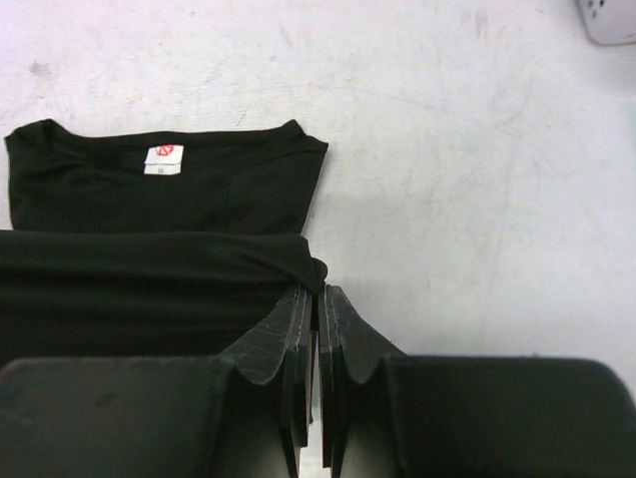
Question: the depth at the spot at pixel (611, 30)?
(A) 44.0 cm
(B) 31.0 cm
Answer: (B)

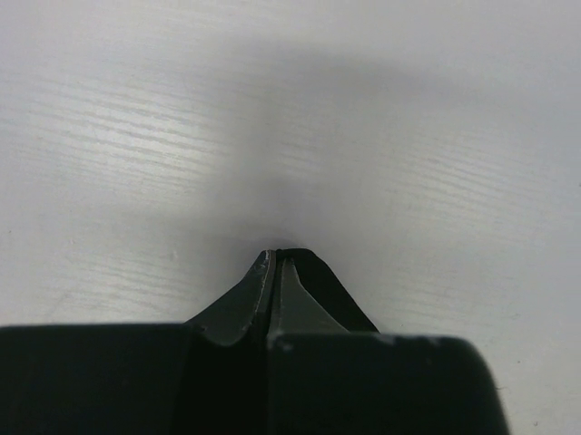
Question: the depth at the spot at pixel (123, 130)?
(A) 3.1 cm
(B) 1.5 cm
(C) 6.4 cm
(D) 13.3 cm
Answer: (D)

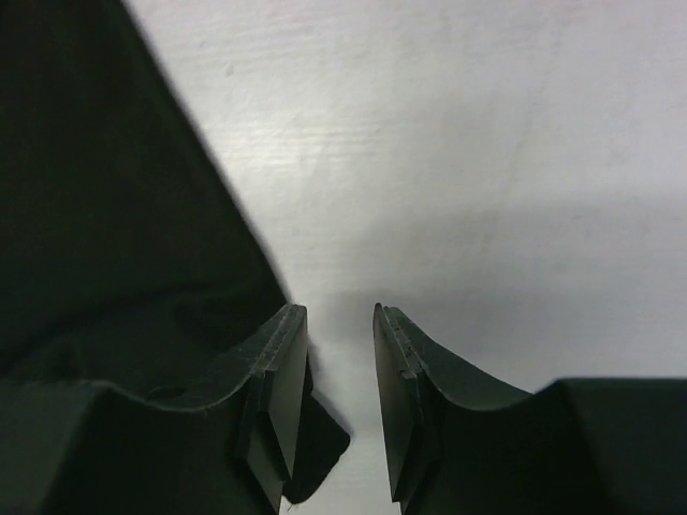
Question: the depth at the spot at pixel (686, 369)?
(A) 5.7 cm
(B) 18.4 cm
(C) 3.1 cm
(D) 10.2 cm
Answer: (B)

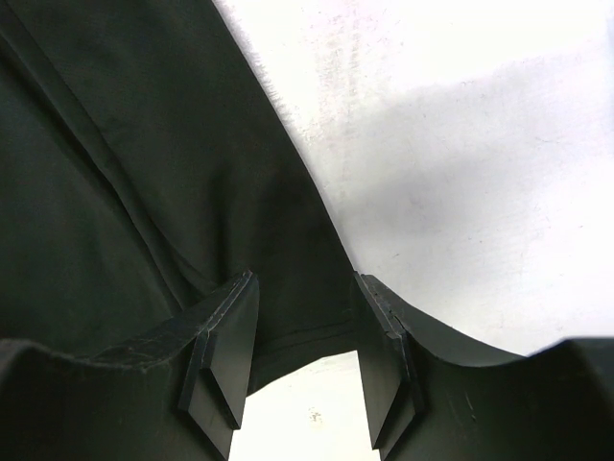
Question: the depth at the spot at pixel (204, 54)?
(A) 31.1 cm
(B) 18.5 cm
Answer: (B)

